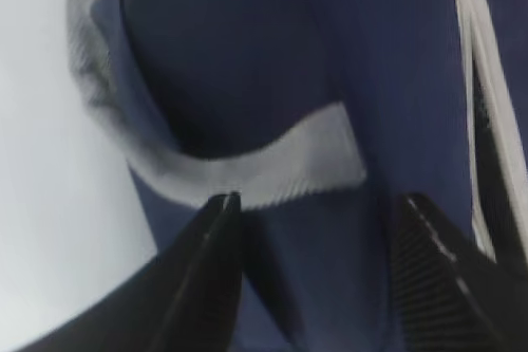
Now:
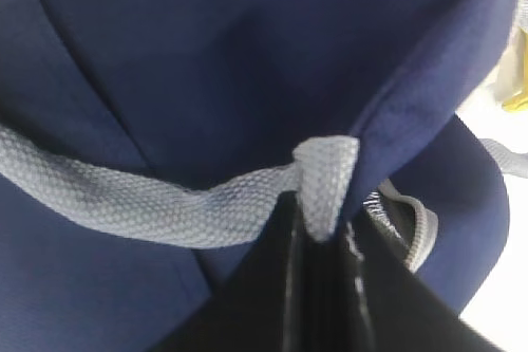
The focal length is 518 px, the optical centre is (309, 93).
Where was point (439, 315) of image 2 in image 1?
on the gripper
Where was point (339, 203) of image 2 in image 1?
moved
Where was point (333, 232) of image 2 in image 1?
on the gripper
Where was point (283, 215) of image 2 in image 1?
on the gripper
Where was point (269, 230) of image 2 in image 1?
on the gripper
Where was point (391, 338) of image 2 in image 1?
on the gripper
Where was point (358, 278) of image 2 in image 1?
on the gripper
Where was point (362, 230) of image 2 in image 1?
on the gripper
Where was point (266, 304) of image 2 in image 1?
on the gripper
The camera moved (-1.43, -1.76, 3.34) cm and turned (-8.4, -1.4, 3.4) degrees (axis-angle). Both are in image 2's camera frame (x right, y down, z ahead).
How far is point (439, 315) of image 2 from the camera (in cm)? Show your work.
In image 1: it moves with the camera, so can't triangulate
Depth ≈ 7.2 cm
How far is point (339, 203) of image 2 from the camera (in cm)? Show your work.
In image 1: it moved, so can't triangulate
Depth ≈ 10.5 cm
